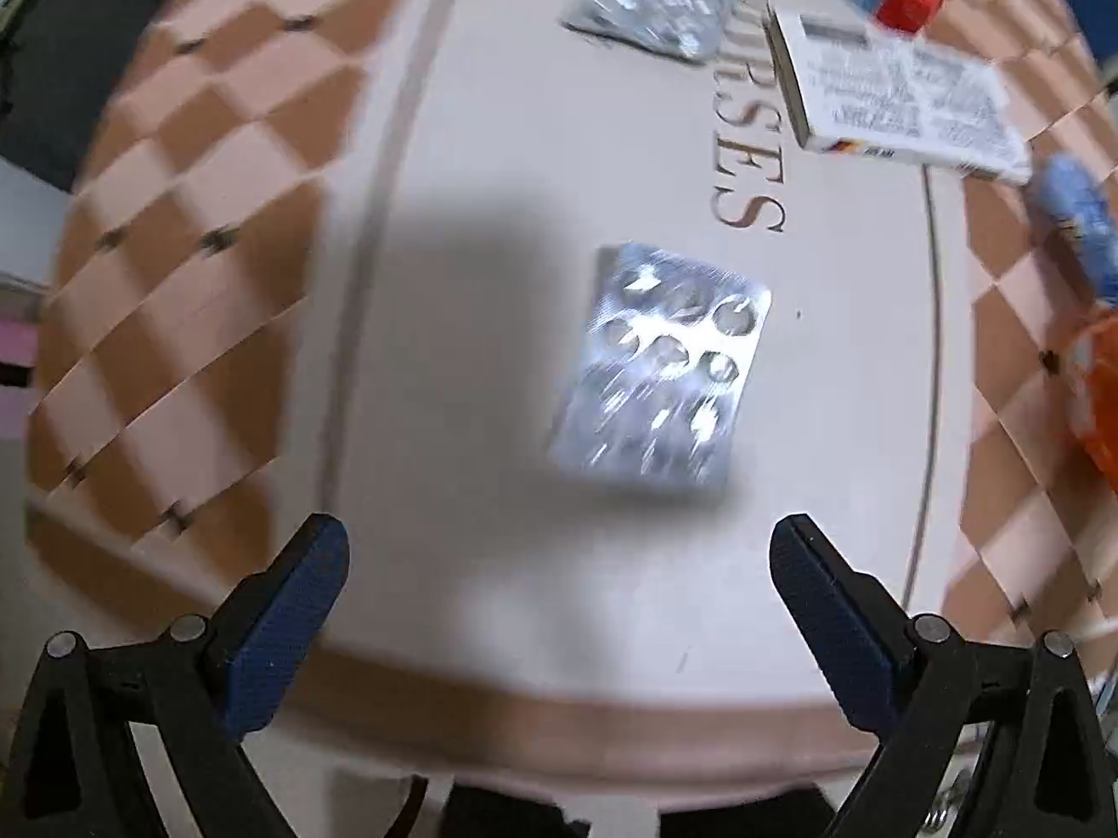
Q1. What's the minimum gripper opening that fits around the silver blister pack @ (672, 332), in centimeters? Format: JSON
A1. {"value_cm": 6.7}

Q2. Tell me how far into the scene the silver blister pack @ (672, 332) sits, measured from the camera. Use centimeters. Format: JSON
A2. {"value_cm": 20.7}

Q3. What is the length of the silver blister pack @ (672, 332) at its widest or tallest, whichever is longer, in centimeters? Format: JSON
A3. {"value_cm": 9.4}

